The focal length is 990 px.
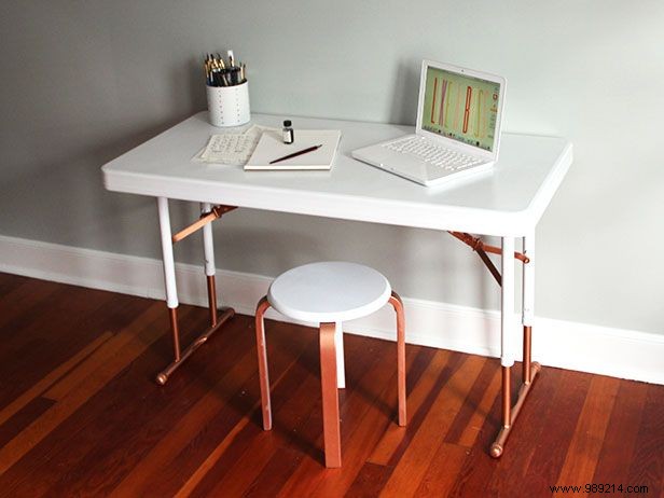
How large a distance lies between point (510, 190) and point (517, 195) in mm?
40

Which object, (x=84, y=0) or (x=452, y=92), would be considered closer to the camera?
(x=452, y=92)

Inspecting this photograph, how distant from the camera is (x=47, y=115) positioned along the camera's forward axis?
11.4ft

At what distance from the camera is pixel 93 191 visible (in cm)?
353

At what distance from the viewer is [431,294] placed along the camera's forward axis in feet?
10.2

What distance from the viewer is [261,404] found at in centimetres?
287

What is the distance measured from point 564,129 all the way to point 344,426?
1030 millimetres

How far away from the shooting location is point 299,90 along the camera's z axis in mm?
3037

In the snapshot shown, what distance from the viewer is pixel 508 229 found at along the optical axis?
7.45ft

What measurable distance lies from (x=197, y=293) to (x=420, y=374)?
0.91 m

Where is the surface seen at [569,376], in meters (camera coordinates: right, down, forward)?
(0.71, 0.38, 2.97)

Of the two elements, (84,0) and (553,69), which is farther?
(84,0)

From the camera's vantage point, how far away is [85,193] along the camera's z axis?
3.54 meters

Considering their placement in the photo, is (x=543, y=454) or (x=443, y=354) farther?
(x=443, y=354)

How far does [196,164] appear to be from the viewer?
2.68 m

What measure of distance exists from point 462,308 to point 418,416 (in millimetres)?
429

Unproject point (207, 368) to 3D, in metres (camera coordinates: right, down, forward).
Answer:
(-0.39, 0.37, 3.11)

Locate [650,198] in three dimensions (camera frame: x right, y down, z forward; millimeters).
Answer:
(879, -138, 2732)

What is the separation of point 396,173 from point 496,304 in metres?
0.73

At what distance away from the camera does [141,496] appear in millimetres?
2533

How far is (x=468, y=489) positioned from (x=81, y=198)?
1812 millimetres
